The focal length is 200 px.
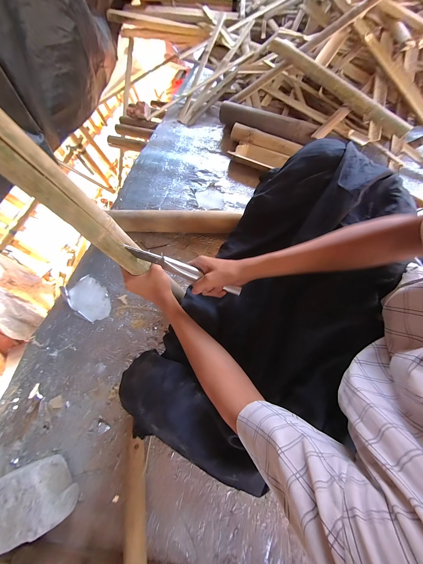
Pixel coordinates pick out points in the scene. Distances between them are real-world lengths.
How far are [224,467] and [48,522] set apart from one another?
36.5cm

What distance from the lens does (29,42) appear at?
29.11 inches

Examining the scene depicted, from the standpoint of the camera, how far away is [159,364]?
40.9 centimetres

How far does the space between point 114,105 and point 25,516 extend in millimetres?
1965

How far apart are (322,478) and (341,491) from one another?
1.6 cm

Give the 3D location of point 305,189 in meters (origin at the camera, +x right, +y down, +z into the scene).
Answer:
(0.211, -0.208, 0.454)

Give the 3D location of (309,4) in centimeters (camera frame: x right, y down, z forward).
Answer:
(36.8, -103.9, 75.9)

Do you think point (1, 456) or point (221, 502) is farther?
point (1, 456)

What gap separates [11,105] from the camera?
71.0 centimetres

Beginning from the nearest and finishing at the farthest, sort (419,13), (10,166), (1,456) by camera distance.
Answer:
(10,166) < (1,456) < (419,13)

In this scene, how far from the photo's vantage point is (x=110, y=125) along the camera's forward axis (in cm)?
130.8

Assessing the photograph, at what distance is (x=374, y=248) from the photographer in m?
0.342

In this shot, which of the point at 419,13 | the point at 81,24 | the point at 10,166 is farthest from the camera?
the point at 81,24

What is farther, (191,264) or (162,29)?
(162,29)

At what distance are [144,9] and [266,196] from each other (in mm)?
1393

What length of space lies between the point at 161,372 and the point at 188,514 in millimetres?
307

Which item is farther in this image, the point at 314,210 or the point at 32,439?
the point at 32,439

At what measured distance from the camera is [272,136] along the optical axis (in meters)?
0.715

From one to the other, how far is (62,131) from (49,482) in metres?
1.266

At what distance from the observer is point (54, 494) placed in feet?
1.334

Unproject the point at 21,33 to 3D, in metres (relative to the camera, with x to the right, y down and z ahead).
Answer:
(-0.671, -0.874, 0.713)

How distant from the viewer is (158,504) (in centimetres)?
42.8

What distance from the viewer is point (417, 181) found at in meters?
0.670
